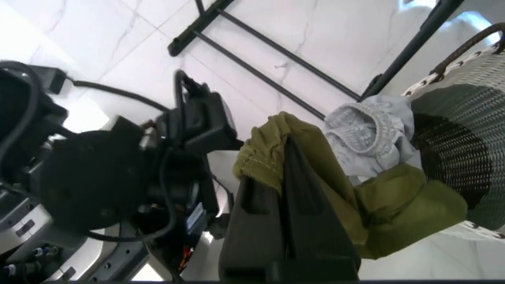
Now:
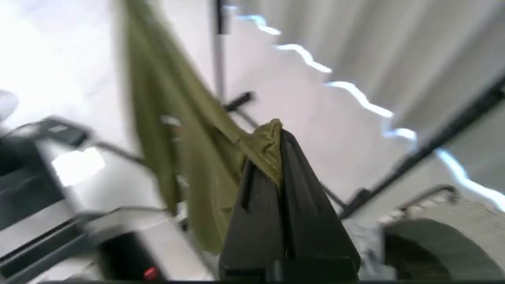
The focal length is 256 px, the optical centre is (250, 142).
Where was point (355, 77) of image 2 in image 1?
out of view
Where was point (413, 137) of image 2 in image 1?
[431, 5]
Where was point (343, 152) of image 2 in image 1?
[352, 38]
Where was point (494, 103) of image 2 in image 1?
out of view
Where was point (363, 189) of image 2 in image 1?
[378, 75]
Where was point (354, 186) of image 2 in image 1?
[368, 74]
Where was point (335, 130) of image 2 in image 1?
[340, 14]
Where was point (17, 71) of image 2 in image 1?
out of view
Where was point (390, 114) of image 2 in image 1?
out of view
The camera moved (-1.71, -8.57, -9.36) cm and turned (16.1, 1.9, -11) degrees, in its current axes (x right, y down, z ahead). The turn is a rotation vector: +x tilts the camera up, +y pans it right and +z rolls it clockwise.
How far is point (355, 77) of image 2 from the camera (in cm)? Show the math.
Match in image 1: out of view, so can't triangulate
Depth ≈ 137.6 cm
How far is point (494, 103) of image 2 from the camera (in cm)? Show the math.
Match in image 1: out of view, so can't triangulate
Depth ≈ 39.9 cm
